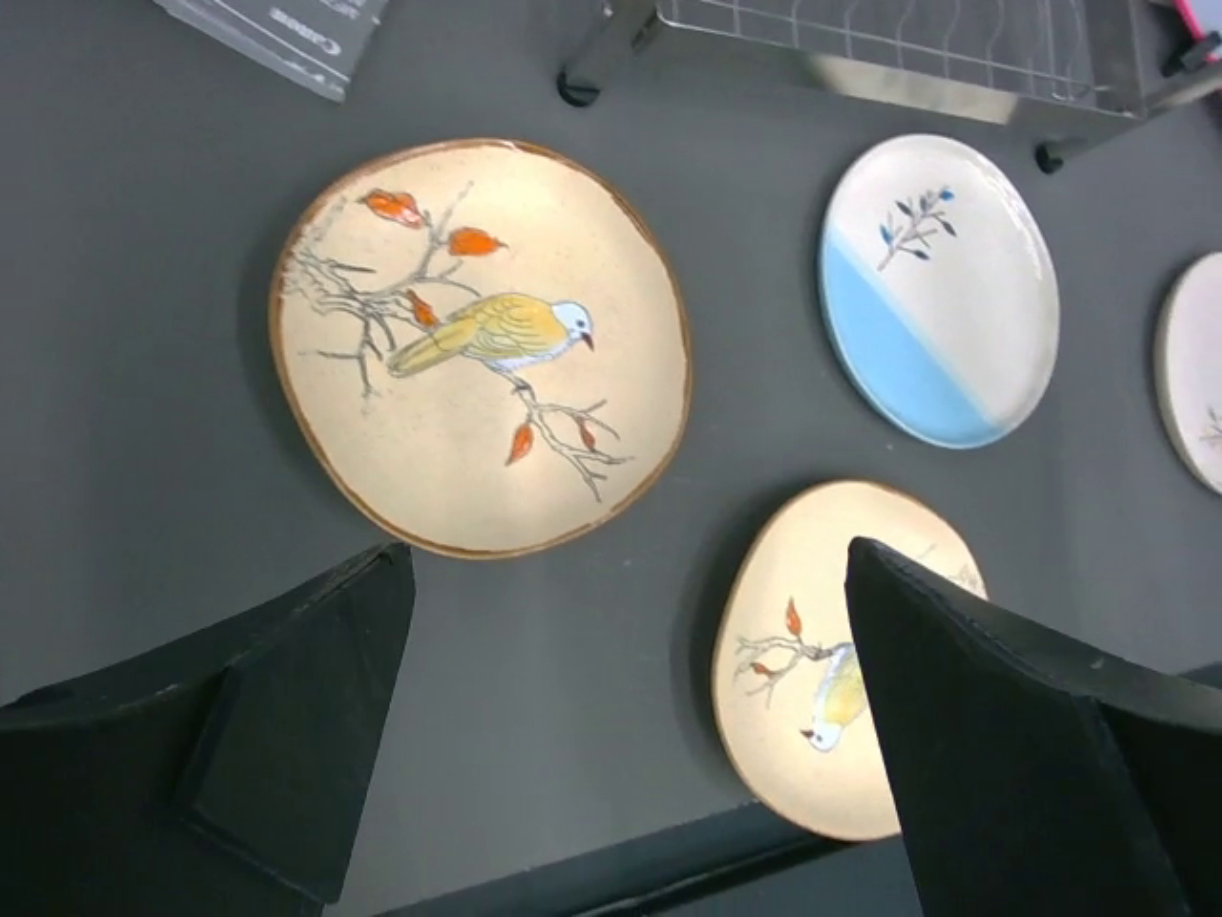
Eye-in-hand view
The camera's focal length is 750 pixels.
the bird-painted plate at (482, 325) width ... 195 mm.
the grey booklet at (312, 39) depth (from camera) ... 342 mm.
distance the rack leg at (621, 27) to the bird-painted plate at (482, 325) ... 155 mm.
